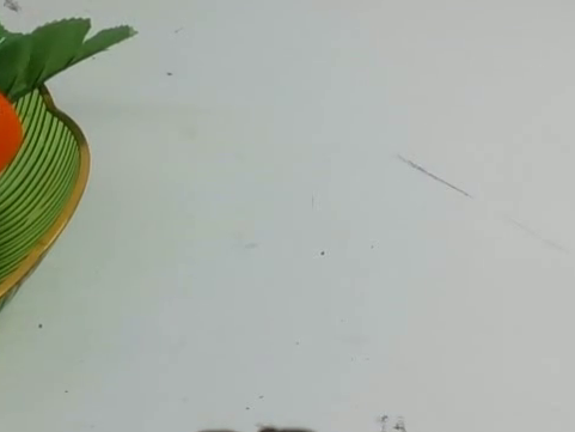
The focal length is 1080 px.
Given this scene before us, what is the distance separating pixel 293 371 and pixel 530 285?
102mm

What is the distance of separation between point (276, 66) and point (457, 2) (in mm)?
136

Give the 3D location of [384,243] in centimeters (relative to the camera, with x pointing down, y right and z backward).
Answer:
(1.0, 3.6, -41.3)

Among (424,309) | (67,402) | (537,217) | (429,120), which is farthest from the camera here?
(429,120)

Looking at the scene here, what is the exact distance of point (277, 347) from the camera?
357 mm

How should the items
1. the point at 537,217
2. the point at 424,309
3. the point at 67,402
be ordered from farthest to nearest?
the point at 537,217 → the point at 424,309 → the point at 67,402

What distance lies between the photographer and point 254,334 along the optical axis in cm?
36.1

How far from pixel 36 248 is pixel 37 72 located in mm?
111

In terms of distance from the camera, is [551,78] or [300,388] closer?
[300,388]

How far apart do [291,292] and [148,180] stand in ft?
0.29

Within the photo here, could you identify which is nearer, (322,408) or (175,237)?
(322,408)

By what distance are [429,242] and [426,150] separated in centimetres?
7.1

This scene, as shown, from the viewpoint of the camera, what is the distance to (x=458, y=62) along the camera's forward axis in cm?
54.9

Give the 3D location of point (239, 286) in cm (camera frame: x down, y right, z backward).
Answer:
(2.5, -1.7, -38.2)

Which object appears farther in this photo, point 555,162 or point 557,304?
point 555,162

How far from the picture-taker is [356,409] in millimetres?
335

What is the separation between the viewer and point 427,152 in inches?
18.58

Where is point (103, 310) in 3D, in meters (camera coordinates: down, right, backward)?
(0.032, -0.063, -0.365)

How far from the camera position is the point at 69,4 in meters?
0.57

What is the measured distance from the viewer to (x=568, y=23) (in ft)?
1.97

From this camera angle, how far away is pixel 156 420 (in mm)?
324

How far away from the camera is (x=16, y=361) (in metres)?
0.34

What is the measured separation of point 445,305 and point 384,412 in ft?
0.20
